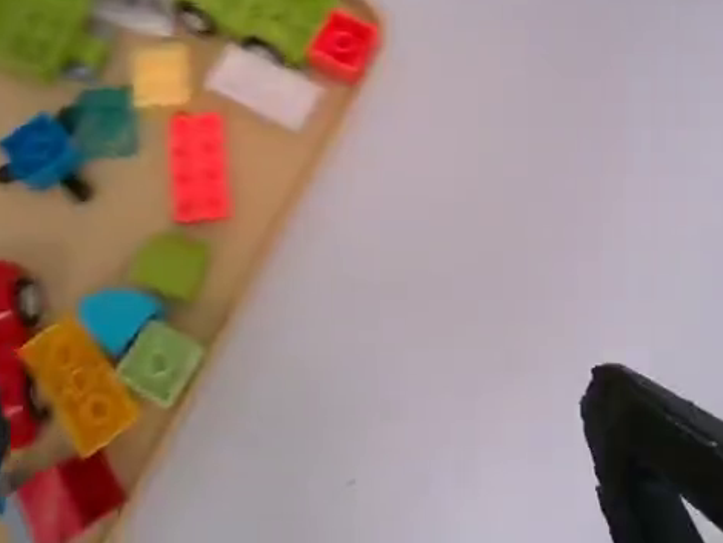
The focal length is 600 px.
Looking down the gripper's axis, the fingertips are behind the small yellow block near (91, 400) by 14.9 centimetres.
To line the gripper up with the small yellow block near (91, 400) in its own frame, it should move 10.1 centimetres to the left and 15.5 centimetres down.
